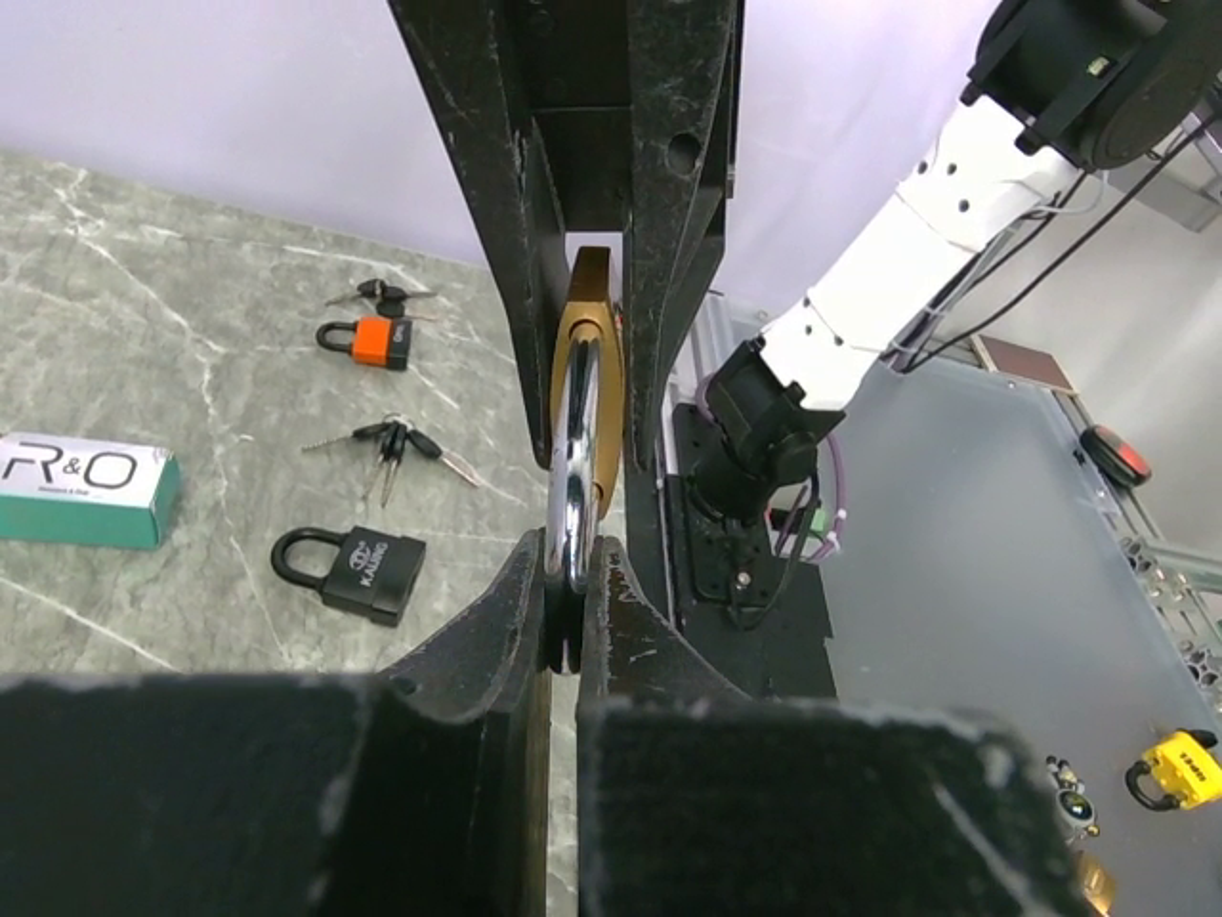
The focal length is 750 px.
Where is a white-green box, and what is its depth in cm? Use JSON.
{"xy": [77, 486], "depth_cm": 41.1}
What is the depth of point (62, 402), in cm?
48.8
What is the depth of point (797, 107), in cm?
66.8
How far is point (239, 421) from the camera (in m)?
0.523
